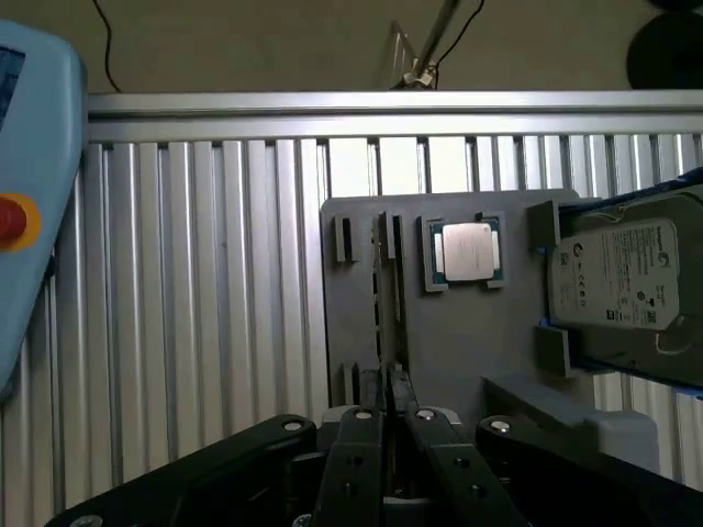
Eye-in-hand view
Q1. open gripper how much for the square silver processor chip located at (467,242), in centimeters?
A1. Best guess: 3.7 centimeters.

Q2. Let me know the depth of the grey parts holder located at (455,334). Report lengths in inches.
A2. 12.9 inches, roughly.

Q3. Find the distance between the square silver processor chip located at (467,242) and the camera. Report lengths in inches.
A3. Its depth is about 12.5 inches.

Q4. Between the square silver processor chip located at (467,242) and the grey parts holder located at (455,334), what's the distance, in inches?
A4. approx 2.8 inches

